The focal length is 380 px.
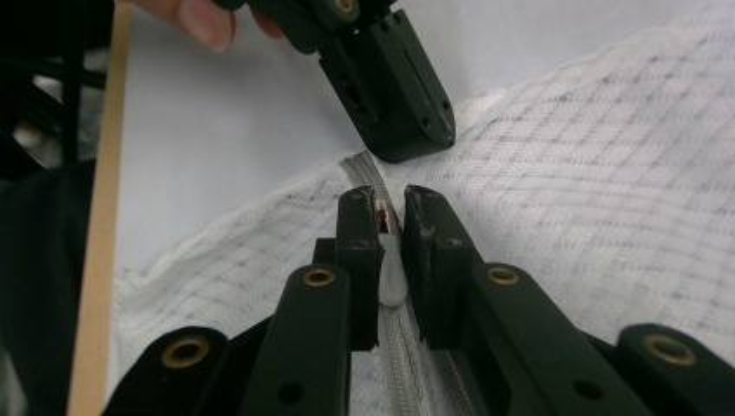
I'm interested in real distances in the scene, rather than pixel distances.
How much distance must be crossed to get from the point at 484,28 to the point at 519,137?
0.055 m

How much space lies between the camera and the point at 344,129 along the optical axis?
139 millimetres

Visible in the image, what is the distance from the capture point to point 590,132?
0.112 metres

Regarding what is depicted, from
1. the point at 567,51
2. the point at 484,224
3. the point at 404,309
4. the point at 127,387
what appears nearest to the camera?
the point at 127,387

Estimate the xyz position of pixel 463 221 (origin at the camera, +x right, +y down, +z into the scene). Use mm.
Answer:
(28, 4, 110)

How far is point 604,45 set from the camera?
12.9 centimetres

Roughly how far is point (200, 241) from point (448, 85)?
10.4 centimetres

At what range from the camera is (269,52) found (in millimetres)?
168

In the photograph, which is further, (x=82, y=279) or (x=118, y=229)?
(x=82, y=279)

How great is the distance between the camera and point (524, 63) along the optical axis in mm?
133

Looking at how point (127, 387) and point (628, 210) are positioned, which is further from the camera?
point (628, 210)

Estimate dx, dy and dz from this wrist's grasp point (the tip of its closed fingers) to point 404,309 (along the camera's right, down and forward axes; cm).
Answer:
(0.0, 1.7, -2.7)

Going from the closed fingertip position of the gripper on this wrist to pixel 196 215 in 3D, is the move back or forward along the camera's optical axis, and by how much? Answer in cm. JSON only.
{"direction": "forward", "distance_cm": 2.5}

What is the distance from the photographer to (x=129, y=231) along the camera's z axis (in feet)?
0.463

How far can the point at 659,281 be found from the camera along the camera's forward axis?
9.2 centimetres

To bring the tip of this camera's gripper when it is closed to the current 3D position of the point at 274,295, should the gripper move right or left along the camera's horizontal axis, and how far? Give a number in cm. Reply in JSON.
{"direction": "left", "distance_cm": 3.5}

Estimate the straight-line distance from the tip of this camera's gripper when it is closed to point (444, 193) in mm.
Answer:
19

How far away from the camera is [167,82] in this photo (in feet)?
0.580

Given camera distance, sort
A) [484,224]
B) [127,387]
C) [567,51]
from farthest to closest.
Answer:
[567,51]
[484,224]
[127,387]

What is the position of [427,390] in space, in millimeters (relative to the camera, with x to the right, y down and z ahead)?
(13, 38, 79)

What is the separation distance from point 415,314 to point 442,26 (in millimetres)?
118

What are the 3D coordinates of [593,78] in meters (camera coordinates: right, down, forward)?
(0.073, -0.041, 0.120)

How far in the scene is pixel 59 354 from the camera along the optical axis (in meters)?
0.163

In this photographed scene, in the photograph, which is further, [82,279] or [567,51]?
[82,279]

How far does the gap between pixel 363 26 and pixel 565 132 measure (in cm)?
6.8

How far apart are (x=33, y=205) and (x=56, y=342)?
77mm

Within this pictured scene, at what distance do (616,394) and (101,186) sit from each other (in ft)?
0.665
